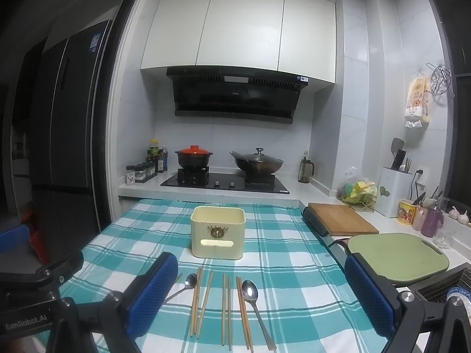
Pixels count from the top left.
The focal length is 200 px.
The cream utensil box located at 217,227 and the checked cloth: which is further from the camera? The cream utensil box.
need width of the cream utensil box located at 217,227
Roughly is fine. 6 inches.
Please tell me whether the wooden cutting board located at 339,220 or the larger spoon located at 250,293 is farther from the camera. The wooden cutting board.
